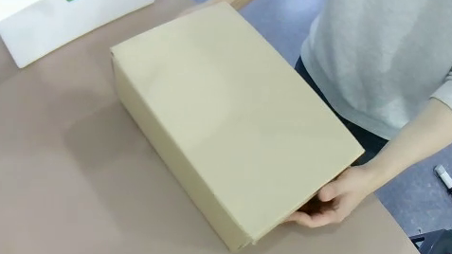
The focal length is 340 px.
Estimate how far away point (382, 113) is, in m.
0.635
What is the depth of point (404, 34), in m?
0.477
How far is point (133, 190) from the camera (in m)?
0.519
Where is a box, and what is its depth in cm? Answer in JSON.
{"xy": [246, 137], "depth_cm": 44.4}
